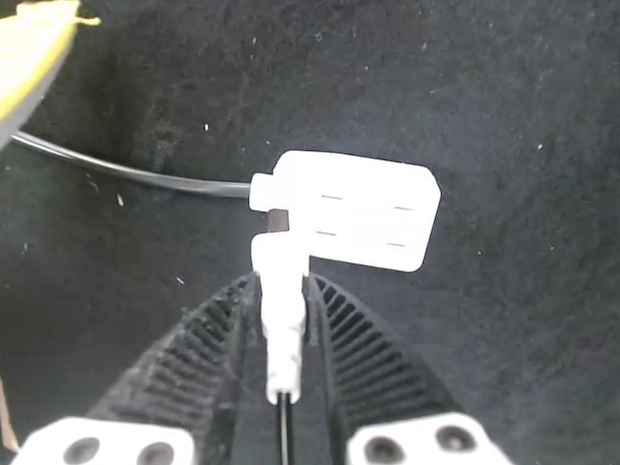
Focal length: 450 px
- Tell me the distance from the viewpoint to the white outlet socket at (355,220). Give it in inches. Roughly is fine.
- 5 in
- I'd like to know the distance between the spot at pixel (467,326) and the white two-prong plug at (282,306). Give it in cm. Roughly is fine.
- 8 cm
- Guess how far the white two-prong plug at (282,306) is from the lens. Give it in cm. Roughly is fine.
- 12 cm
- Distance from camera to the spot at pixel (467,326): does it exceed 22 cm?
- no
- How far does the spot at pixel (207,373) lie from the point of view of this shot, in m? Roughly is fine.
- 0.09 m
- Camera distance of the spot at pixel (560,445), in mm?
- 194 mm
